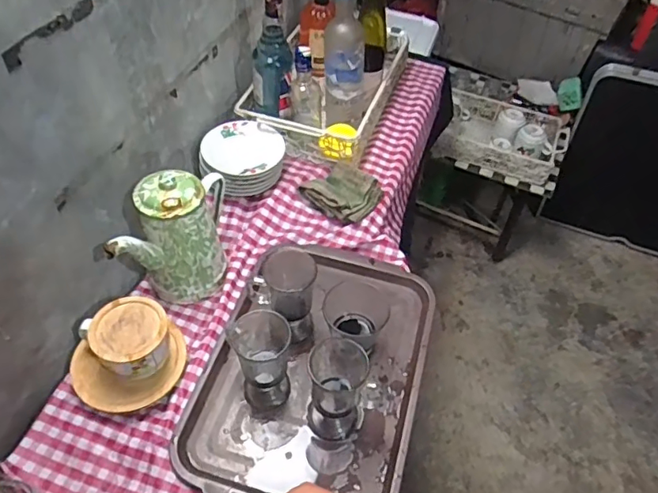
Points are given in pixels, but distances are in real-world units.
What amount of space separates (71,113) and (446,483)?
1259 millimetres

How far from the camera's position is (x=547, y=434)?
5.033ft

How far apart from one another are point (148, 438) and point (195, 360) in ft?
0.41

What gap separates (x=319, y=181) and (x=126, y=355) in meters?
0.48

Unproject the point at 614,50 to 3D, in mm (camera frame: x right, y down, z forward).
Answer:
(975, -670, 1825)

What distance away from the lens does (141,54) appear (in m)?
0.77

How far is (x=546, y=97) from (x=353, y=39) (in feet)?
3.34

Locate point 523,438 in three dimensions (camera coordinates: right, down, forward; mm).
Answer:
(554, 545, 1520)

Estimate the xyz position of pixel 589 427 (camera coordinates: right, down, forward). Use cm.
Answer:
(76.1, 53.0, 156.2)

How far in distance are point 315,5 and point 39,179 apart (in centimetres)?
76.0

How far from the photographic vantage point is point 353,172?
3.339ft

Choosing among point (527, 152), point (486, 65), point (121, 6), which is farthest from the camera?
point (486, 65)

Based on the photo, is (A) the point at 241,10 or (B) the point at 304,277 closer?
(B) the point at 304,277

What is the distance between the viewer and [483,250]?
198.4 cm

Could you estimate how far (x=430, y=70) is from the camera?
129.7cm

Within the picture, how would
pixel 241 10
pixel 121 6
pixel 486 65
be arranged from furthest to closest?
pixel 486 65 > pixel 241 10 > pixel 121 6

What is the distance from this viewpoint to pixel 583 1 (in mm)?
1662

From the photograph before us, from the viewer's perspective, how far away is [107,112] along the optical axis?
73.7 cm

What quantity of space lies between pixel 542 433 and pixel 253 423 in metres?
1.09

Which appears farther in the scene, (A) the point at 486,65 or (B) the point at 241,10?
(A) the point at 486,65

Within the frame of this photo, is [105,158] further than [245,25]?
No

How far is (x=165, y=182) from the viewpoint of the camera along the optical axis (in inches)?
29.72

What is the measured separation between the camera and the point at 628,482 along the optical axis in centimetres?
146.7
